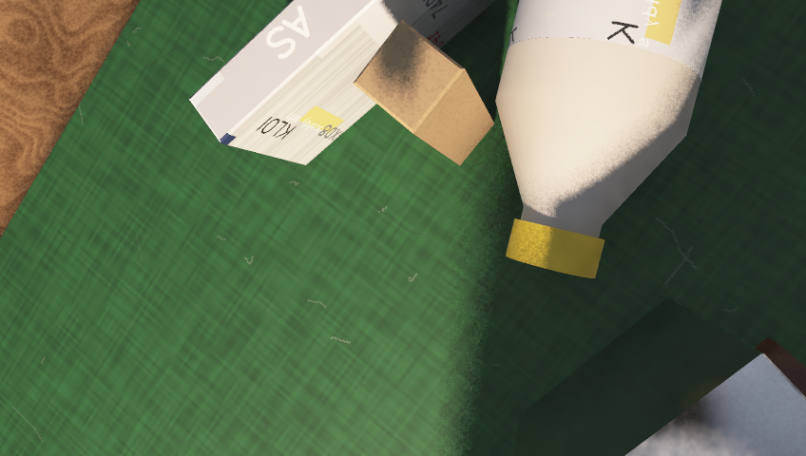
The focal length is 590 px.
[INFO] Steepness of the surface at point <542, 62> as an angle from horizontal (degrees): 33
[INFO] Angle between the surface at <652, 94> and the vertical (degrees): 61
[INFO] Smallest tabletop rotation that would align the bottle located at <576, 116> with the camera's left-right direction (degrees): 76
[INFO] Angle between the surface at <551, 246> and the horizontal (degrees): 4
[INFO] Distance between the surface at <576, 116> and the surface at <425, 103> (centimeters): 4.6
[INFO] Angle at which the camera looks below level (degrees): 76
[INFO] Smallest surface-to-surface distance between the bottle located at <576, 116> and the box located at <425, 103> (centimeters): 0.3
